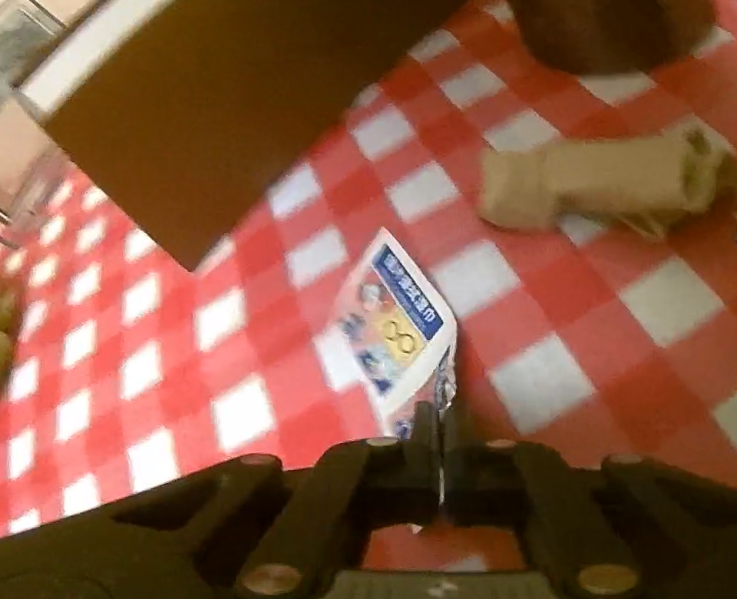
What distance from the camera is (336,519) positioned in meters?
0.079

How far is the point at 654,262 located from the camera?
0.181m

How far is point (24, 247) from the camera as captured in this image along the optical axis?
0.446 m

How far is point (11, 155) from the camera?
1.464ft

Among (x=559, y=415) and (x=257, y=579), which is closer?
(x=257, y=579)

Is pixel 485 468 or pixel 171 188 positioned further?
pixel 171 188

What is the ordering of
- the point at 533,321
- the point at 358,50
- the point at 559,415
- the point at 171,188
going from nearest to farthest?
the point at 559,415
the point at 533,321
the point at 171,188
the point at 358,50

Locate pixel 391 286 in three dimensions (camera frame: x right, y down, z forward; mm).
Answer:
(9, -5, 214)

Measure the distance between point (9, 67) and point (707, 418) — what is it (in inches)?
23.40

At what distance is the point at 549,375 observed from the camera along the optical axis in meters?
0.178

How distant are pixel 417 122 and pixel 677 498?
23.6 centimetres

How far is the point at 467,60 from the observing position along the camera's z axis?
0.292m

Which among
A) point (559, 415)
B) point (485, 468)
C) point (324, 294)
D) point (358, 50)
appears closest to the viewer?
point (485, 468)

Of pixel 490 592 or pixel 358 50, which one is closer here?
pixel 490 592

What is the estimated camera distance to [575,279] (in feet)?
0.629

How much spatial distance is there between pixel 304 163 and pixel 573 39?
0.152 m

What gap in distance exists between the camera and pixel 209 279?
28.6cm

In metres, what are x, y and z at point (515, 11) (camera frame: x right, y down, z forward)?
(0.069, -0.143, 0.253)

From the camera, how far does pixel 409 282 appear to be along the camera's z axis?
208 mm

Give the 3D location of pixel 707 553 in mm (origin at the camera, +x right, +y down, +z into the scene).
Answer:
(41, 33, 58)

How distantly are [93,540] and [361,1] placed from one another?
0.292 metres

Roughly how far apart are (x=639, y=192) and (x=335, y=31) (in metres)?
0.190

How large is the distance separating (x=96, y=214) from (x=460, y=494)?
0.390 metres
